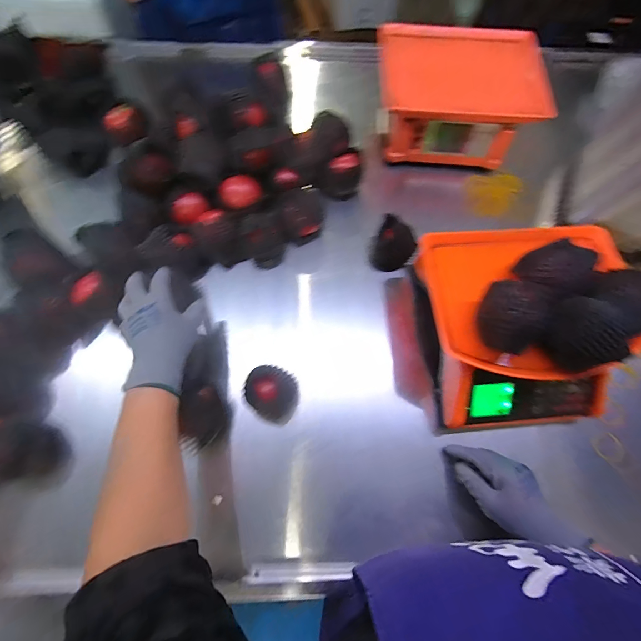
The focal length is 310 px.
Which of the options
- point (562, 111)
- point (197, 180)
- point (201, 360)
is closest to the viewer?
point (201, 360)

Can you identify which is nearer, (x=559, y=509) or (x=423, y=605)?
(x=423, y=605)

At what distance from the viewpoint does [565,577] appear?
21.2 cm

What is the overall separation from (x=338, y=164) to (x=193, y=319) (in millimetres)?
382

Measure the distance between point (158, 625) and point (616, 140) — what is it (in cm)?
89.5

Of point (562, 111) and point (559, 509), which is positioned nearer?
point (559, 509)

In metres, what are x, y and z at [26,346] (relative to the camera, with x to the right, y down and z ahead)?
(-0.448, 0.040, 0.478)

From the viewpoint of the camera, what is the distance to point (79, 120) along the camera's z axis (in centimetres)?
70.2

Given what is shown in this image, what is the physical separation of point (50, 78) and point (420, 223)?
32.96 inches

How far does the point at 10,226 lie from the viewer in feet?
2.161

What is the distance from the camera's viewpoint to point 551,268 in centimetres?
38.6

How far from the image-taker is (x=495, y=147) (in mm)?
624

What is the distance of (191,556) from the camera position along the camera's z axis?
281mm

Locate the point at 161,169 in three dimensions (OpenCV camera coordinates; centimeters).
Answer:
(-26.9, -25.5, 53.0)

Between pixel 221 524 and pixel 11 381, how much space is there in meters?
0.387

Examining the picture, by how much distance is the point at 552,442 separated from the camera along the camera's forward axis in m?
0.522

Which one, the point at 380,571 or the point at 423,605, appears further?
the point at 380,571

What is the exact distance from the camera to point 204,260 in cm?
55.2

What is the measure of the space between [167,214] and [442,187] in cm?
57.7

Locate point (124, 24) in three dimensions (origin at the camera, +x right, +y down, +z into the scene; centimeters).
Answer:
(-51.6, -77.9, 82.7)

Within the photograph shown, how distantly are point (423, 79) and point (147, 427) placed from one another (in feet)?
2.948

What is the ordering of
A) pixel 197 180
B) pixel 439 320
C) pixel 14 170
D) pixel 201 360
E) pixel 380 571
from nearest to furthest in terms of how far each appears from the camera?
1. pixel 380 571
2. pixel 439 320
3. pixel 201 360
4. pixel 197 180
5. pixel 14 170

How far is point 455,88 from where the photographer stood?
0.729 meters
